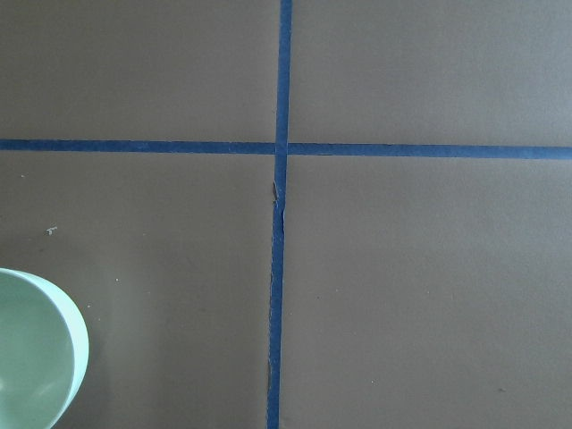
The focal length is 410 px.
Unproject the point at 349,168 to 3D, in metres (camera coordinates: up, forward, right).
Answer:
(0.038, 0.347, 0.052)

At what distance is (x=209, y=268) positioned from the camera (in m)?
0.35

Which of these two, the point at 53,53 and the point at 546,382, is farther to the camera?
the point at 53,53

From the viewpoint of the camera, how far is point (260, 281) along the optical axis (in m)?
0.35

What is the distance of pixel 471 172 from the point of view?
0.34m

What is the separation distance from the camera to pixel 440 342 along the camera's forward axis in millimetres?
341

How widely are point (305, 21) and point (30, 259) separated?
0.32 meters

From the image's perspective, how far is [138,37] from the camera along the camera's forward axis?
1.180 ft

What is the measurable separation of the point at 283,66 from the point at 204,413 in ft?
0.99

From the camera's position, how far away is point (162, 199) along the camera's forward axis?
0.36 meters

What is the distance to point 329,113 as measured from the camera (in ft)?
1.15

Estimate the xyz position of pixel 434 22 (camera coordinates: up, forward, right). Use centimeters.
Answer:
(15.9, 34.5, 12.3)

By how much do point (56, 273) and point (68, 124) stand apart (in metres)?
0.13

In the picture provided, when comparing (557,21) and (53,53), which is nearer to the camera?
(557,21)

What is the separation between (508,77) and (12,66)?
16.87 inches

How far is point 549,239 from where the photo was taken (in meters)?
0.34

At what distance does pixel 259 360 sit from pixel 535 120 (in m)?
0.30

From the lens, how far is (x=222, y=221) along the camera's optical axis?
0.35m

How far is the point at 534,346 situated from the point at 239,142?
0.30 metres

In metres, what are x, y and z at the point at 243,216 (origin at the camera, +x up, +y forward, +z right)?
(-0.003, 0.352, -0.037)
